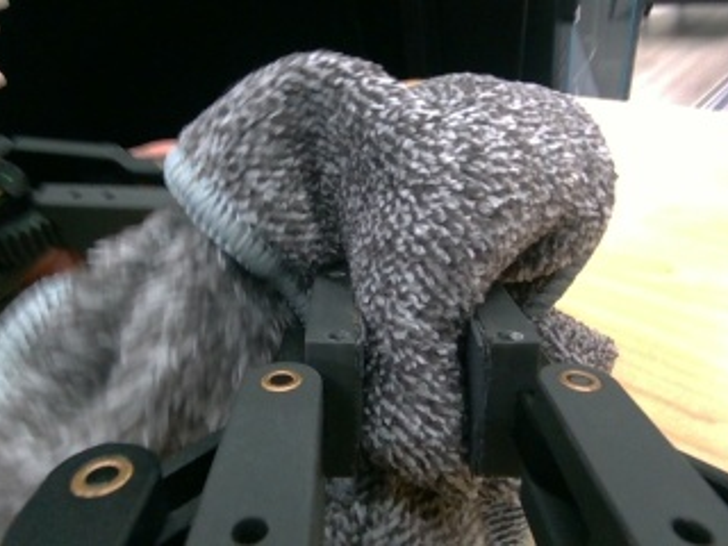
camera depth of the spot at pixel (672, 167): 37 centimetres
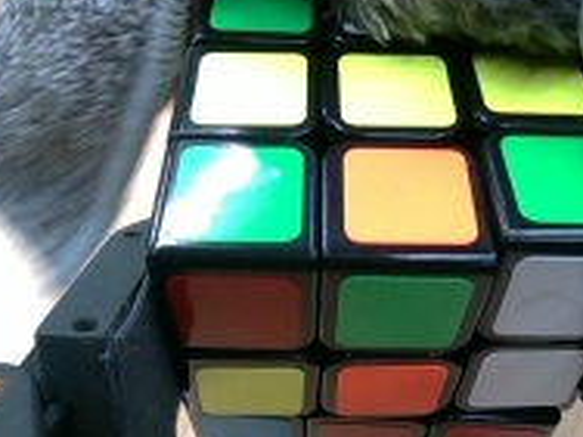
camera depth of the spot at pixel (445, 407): 10 centimetres
